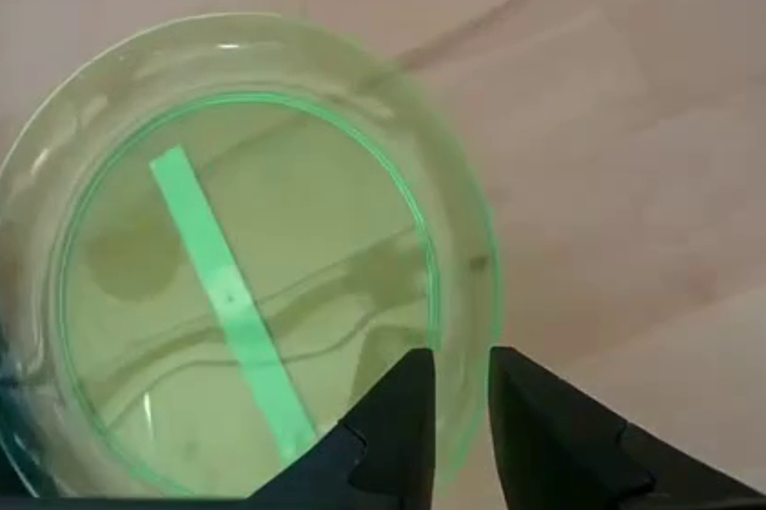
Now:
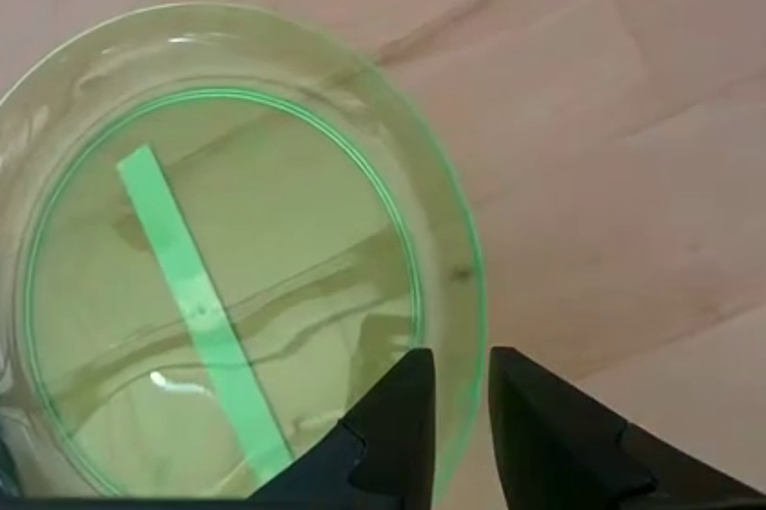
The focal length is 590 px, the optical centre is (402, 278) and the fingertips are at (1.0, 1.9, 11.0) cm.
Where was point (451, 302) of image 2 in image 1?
[468, 291]
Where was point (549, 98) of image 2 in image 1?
[555, 103]
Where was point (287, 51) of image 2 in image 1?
[318, 59]
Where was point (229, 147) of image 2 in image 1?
[259, 148]
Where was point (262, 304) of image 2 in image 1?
[289, 293]
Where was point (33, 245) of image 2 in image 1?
[68, 238]
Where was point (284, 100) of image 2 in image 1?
[312, 104]
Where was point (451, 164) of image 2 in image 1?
[469, 163]
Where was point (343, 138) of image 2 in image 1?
[369, 141]
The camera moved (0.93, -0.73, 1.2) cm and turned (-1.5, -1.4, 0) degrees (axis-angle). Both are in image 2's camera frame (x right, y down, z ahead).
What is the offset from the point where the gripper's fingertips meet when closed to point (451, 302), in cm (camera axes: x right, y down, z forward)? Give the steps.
Match in image 1: (468, 291)
Lens distortion: small
Without the rotation = (468, 291) rotated by (1.5, 1.4, 0) degrees = (483, 276)
Shift in x = 483 - 451 = 32 px
Pixels from centre = 483 - 402 = 81 px
Depth = (focal length * move right - pixels from centre * move ahead) / shift = (590 * 0.93 - 81 * 1.2) / 32 = (548.7 - 97.2) / 32 = 451.5 / 32 = 14.1 cm
Right of the camera = (x - centre x) * depth / focal length = (451 - 402) * 14.1 / 590 = 1.2 cm
Down from the camera = (y - centre y) * depth / focal length = (302 - 278) * 14.1 / 590 = 0.6 cm
Offset = (right, down, depth) - fingertips = (1.2, 0.6, 14.1) - (1.0, 1.9, 11.0) = (0.2, -1.3, 3.1) cm
Between the fingers? no
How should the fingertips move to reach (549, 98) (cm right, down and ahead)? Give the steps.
Match in image 1: (555, 103)
Lens distortion: small
Without the rotation = (555, 103) rotated by (1.5, 1.4, 0) degrees = (572, 85)
Shift in x = 572 - 549 = 23 px
Pixels from centre = 572 - 402 = 170 px
Depth = (focal length * move right - pixels from centre * move ahead) / shift = (590 * 0.93 - 170 * 1.2) / 23 = (548.7 - 204) / 23 = 344.7 / 23 = 15.0 cm
Right of the camera = (x - centre x) * depth / focal length = (549 - 402) * 15.0 / 590 = 3.7 cm
Down from the camera = (y - centre y) * depth / focal length = (98 - 278) * 15.0 / 590 = -4.6 cm
Offset = (right, down, depth) - fingertips = (3.7, -4.6, 15.0) - (1.0, 1.9, 11.0) = (2.7, -6.5, 4.0) cm
Between the fingers? no
